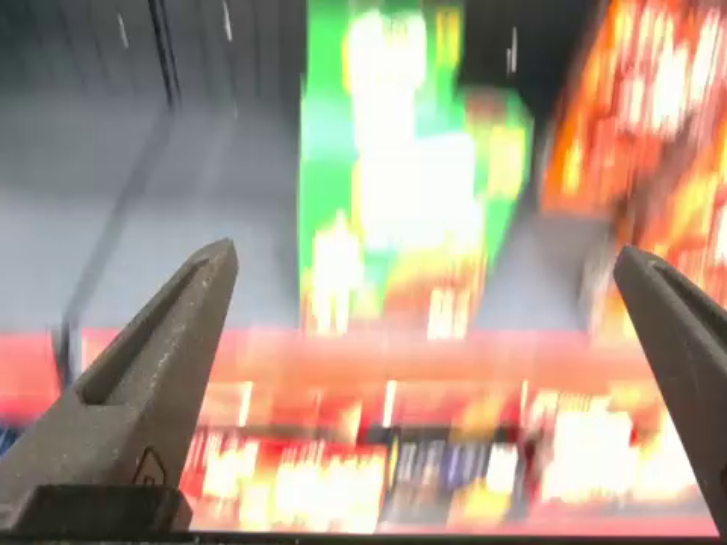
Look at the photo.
- camera-nearest of the blurred green box at (390, 197) and the spot at pixel (105, 414): The spot at pixel (105, 414)
- distance from camera to the spot at pixel (177, 73): 50 cm
- depth at the spot at pixel (267, 335): 32 cm
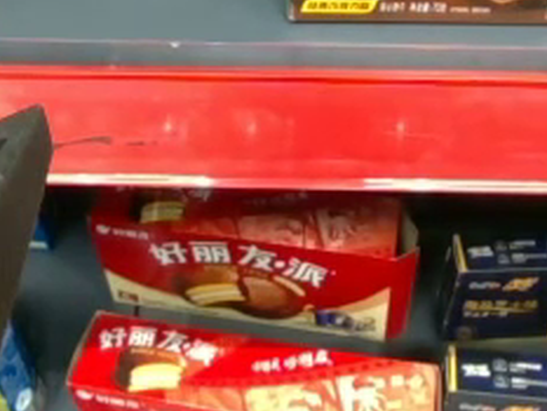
- camera-nearest of the spot at pixel (353, 62) and the spot at pixel (177, 346): The spot at pixel (353, 62)
- distance from camera to the spot at pixel (109, 221): 57 cm
- depth at the spot at pixel (125, 388): 50 cm
